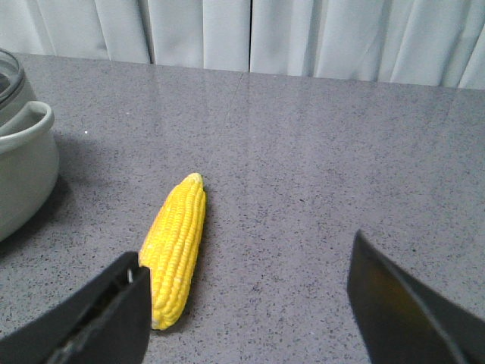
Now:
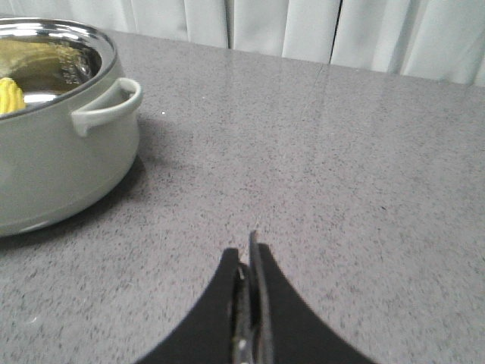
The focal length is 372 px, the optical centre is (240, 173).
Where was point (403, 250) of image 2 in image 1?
[320, 236]
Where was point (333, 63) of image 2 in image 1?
[251, 71]
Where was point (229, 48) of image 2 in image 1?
[151, 63]
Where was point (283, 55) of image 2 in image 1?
[204, 67]
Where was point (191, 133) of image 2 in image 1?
[116, 150]
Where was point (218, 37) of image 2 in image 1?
[139, 54]
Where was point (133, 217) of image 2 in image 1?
[59, 240]
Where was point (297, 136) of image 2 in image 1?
[221, 143]
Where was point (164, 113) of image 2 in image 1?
[86, 132]
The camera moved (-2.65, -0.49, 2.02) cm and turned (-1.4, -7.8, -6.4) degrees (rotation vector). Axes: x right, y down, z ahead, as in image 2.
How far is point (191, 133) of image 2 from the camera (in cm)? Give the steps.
Match in image 1: (116, 150)
Lens distortion: small
Corrected for the turn = (116, 150) rotated by (1.4, 7.8, 6.4) degrees = (174, 131)
Shift in x = 174 - 191 = -17 px
Pixels from centre = 174 - 240 = -66 px
Depth = (focal length · move right - pixels from centre · move ahead) / shift = (372 · (-2.65) - (-66) · 2.02) / (-17) = (-985.8 - (-133.32)) / (-17) = -852.48 / (-17) = 50.1 cm
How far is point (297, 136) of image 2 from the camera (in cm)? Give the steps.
Match in image 1: (221, 143)
Lens distortion: small
Corrected for the turn = (221, 143) rotated by (1.4, 7.8, 6.4) degrees = (276, 135)
Shift in x = 276 - 297 = -21 px
Pixels from centre = 276 - 240 = 36 px
Depth = (focal length · move right - pixels from centre · move ahead) / shift = (372 · (-2.65) - 36 · 2.02) / (-21) = (-985.8 - 72.72) / (-21) = -1058.52 / (-21) = 50.4 cm
